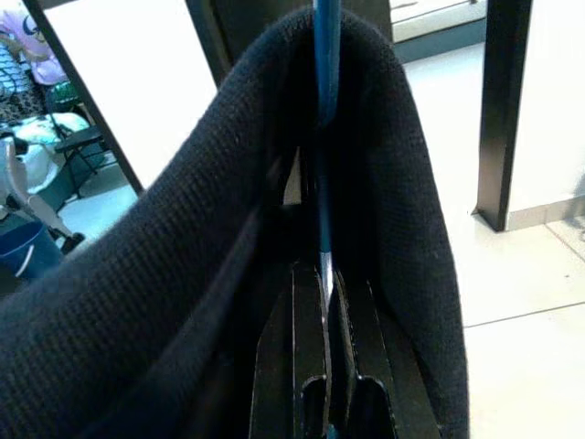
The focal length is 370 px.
Q: Where along the depth axis is pixel (434,279), counting from the camera?
A: 85 millimetres.
Q: In this picture, how far from the camera is pixel (394,256)?
A: 85 millimetres.
Q: Out of pixel (72,363) and pixel (440,273), which is closer in?
A: Pixel (72,363).
Q: Need depth of pixel (306,268) from the camera.
A: 87 millimetres.
Q: Pixel (187,371) — depth?
A: 79 millimetres.
